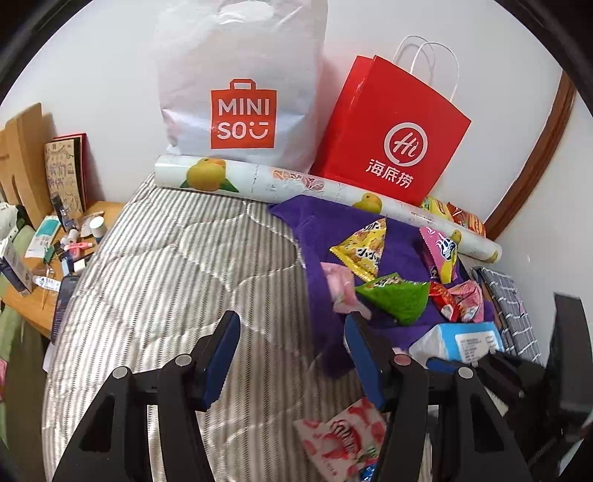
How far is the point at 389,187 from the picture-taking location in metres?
0.387

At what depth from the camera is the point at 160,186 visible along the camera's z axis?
0.946 feet

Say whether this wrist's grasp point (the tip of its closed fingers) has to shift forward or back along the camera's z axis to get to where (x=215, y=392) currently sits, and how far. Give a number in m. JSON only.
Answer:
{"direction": "back", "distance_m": 0.061}

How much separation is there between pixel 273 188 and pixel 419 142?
265 millimetres

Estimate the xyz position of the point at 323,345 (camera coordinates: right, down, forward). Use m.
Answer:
(0.026, 0.075, 0.183)

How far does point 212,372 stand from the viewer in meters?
0.072

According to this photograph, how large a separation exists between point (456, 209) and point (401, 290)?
19.31 inches

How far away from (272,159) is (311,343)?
0.249 meters

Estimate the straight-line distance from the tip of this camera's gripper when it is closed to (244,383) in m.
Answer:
0.089

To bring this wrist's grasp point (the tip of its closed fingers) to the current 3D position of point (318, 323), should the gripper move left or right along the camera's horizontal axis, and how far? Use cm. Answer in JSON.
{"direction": "right", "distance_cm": 2.2}

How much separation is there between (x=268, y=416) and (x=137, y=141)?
557 mm

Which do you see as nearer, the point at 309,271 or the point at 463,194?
the point at 309,271

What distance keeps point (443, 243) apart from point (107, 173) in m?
0.758

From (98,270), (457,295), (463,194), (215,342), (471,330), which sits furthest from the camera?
(463,194)

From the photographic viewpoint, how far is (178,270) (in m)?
0.219

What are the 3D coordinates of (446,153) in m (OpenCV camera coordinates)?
(0.290, -0.196, 0.325)

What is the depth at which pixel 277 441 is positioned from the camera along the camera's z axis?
138 millimetres

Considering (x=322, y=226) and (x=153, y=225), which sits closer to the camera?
(x=153, y=225)

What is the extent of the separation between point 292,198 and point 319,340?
0.203 m

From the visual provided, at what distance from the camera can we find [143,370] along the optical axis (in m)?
0.143

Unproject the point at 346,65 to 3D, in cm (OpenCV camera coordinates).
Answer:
(10.0, -35.4, 30.2)

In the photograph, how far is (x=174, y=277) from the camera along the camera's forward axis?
0.213m

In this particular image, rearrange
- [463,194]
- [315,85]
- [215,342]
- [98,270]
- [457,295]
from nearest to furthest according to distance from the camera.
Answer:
1. [215,342]
2. [98,270]
3. [315,85]
4. [457,295]
5. [463,194]

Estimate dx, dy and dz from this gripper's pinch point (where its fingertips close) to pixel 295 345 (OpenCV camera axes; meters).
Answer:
(0.003, 0.049, 0.075)

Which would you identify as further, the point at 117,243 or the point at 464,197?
the point at 464,197

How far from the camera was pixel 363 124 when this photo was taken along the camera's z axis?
0.987 ft

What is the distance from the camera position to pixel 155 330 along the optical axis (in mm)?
170
